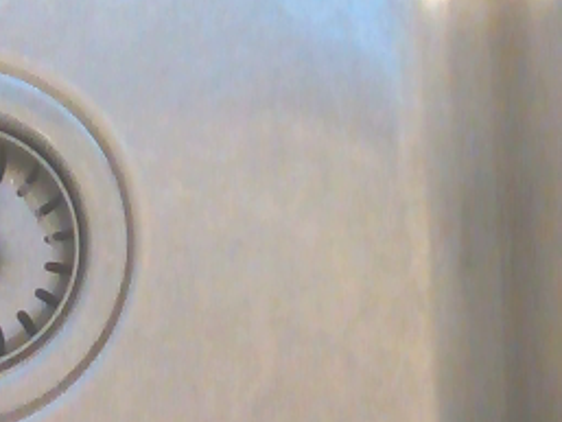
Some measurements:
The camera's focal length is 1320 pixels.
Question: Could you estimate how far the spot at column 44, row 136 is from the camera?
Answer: Along the camera's viewing axis, the spot at column 44, row 136 is 35.0 cm out.

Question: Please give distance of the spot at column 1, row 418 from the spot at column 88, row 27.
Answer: A straight line from the spot at column 1, row 418 to the spot at column 88, row 27 would be 10.5 cm long.

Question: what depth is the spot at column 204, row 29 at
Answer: The estimated depth of the spot at column 204, row 29 from the camera is 35.4 cm.

